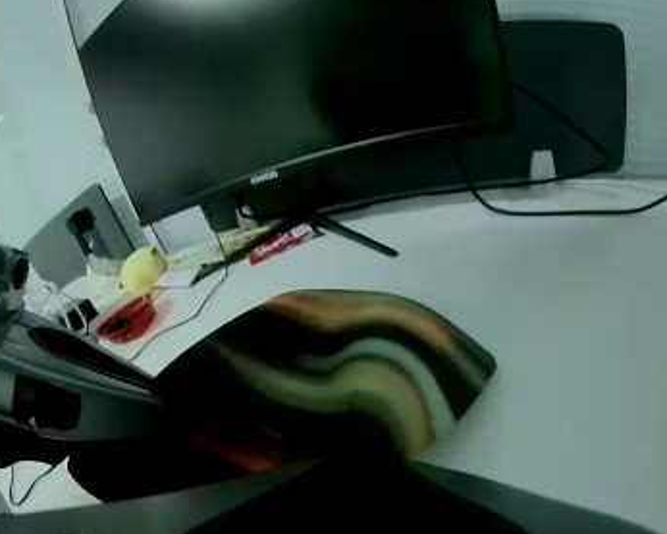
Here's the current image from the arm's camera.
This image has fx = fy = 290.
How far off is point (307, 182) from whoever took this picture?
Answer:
Point (307, 182) is at a depth of 54.1 cm.
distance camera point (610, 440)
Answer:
Point (610, 440) is at a depth of 8.8 cm.
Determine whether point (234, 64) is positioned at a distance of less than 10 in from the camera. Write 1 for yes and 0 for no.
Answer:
0
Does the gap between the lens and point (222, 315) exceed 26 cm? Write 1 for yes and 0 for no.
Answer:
1
